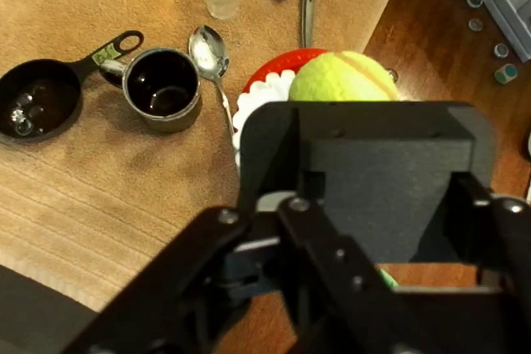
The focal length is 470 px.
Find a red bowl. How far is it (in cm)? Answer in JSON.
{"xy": [291, 59], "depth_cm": 45.8}
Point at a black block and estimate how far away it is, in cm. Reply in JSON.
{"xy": [388, 164], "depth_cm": 14.5}
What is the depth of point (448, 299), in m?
0.093
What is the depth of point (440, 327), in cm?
8.6
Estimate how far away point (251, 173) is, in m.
0.161
